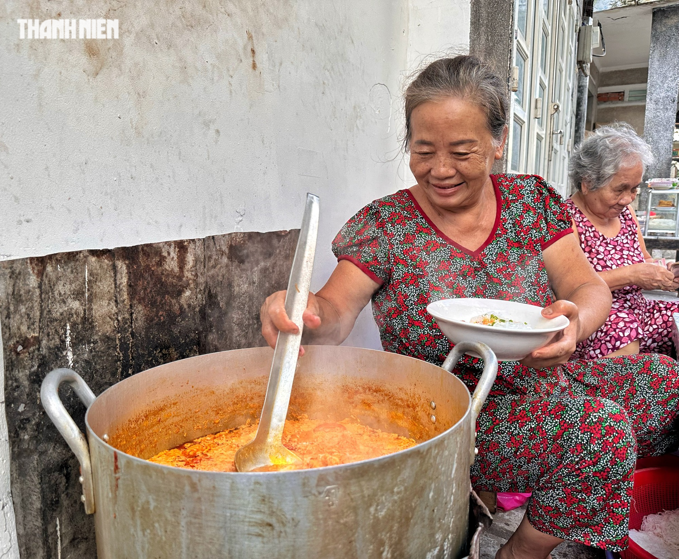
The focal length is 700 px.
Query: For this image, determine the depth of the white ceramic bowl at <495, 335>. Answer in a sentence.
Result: The range from the camera to the white ceramic bowl at <495, 335> is 97.9 centimeters.
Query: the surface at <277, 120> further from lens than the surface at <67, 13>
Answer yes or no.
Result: yes
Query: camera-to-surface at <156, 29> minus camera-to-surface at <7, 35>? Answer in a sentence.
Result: The surface at <156, 29> is more remote from the camera than the surface at <7, 35> by 17.4 centimeters.
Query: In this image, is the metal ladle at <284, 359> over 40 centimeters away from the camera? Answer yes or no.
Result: yes
